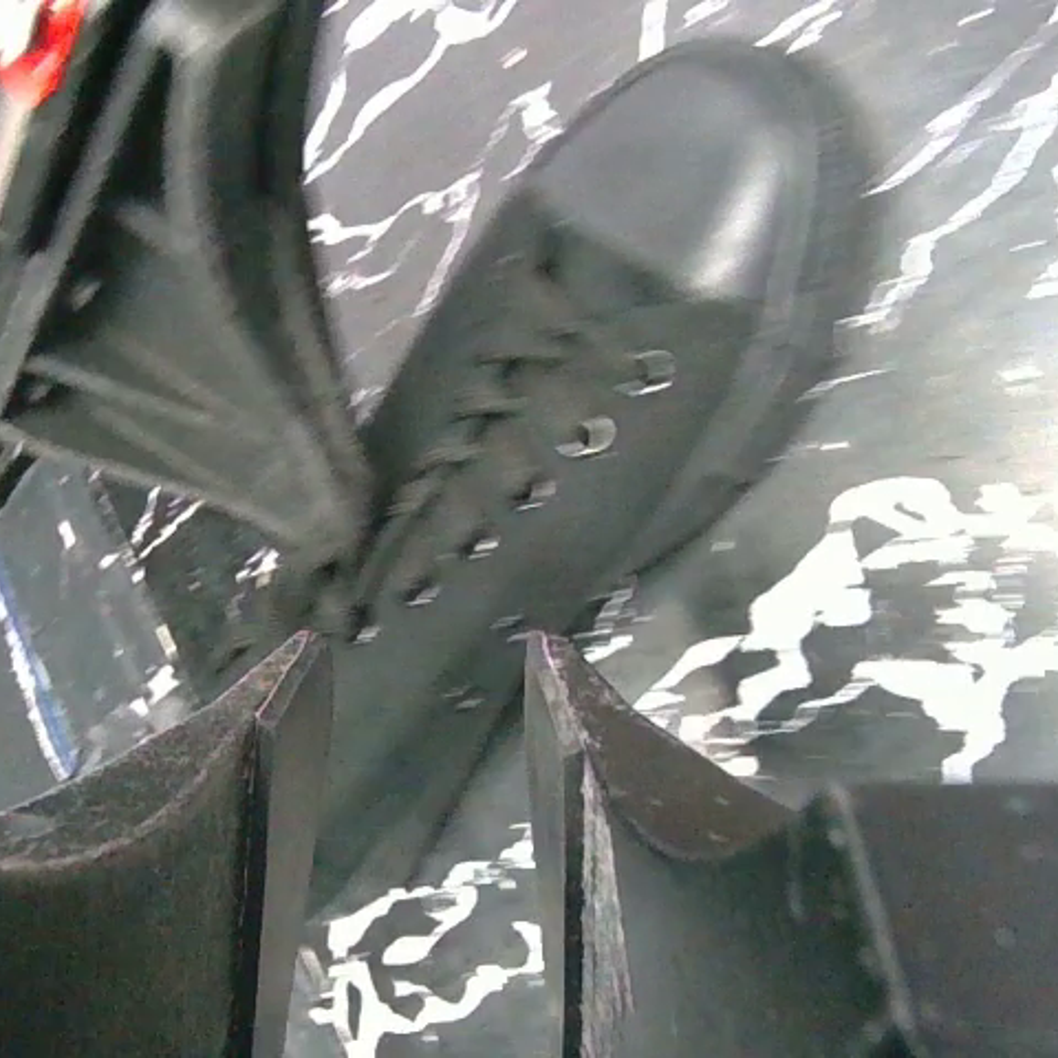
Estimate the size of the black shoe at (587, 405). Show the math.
True size ≈ 17.6 cm
Endpoints: (331, 784), (811, 76)
Size in the image = sqrt((811 - 331)^2 + (784 - 76)^2) = 855 px
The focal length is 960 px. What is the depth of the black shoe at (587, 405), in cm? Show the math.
Depth = focal length * true size / size in the image = 960 * 17.6 / 855 = 19.8 cm
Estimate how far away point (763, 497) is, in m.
0.221
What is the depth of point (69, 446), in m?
0.191
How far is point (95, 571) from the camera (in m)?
0.354
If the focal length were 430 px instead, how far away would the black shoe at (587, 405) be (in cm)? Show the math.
Depth = focal length * true size / size in the image = 430 * 17.6 / 855 = 8.9 cm
